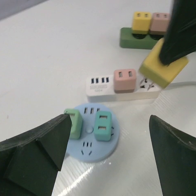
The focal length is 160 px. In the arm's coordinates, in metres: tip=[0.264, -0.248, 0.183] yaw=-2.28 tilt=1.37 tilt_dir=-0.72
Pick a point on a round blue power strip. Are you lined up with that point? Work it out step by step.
Round blue power strip: pixel (89, 148)
Going straight down, the gripper lands at: (109, 147)
Offset right in the picture: about -0.034 m
Offset up in the picture: about -0.002 m
Picture right, in the arm's axes = (cos(yaw), sin(yaw)) = (cos(-2.28), sin(-2.28)) = (-0.651, -0.759)
Picture up, in the arm's axes = (-sin(yaw), cos(yaw)) = (0.759, -0.651)
Move = offset right * picture right + offset up * picture up = -0.034 * (-0.651, -0.759) + (-0.002) * (0.759, -0.651) = (0.021, 0.027) m
New position = tip + move = (0.264, -0.248) + (0.021, 0.027) = (0.285, -0.221) m
Length of the move = sqrt(0.021^2 + 0.027^2) = 0.034 m
Lined up (within 0.02 m)? 0.034 >= 0.02, so no
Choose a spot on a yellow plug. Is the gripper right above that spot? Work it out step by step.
Yellow plug: pixel (163, 67)
Going straight down, the gripper lands at: (109, 147)
Offset right in the picture: about 0.058 m
Offset up in the picture: about 0.058 m
Picture right, in the arm's axes = (cos(yaw), sin(yaw)) = (cos(-2.28), sin(-2.28)) = (-0.651, -0.759)
Picture up, in the arm's axes = (-sin(yaw), cos(yaw)) = (0.759, -0.651)
Move = offset right * picture right + offset up * picture up = 0.058 * (-0.651, -0.759) + 0.058 * (0.759, -0.651) = (0.006, -0.082) m
New position = tip + move = (0.264, -0.248) + (0.006, -0.082) = (0.270, -0.330) m
Length of the move = sqrt(0.006^2 + (-0.082)^2) = 0.082 m
Lined up (within 0.02 m)? 0.082 >= 0.02, so no
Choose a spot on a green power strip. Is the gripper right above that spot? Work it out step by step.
Green power strip: pixel (127, 40)
Going straight down, the gripper lands at: (109, 147)
Offset right in the picture: about 0.039 m
Offset up in the picture: about 0.257 m
Picture right, in the arm's axes = (cos(yaw), sin(yaw)) = (cos(-2.28), sin(-2.28)) = (-0.651, -0.759)
Picture up, in the arm's axes = (-sin(yaw), cos(yaw)) = (0.759, -0.651)
Move = offset right * picture right + offset up * picture up = 0.039 * (-0.651, -0.759) + 0.257 * (0.759, -0.651) = (0.170, -0.197) m
New position = tip + move = (0.264, -0.248) + (0.170, -0.197) = (0.434, -0.445) m
Length of the move = sqrt(0.170^2 + (-0.197)^2) = 0.260 m
Lined up (within 0.02 m)? 0.260 >= 0.02, so no
